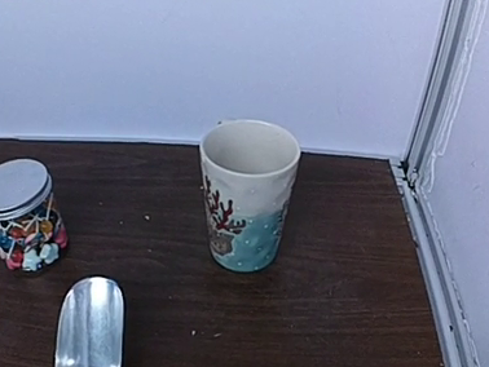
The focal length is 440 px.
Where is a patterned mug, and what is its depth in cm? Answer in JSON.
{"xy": [249, 195], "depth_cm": 38.2}
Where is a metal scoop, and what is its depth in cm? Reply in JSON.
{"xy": [89, 337], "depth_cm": 34.8}
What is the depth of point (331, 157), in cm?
63.1
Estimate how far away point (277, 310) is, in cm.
43.4
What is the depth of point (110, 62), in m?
0.582
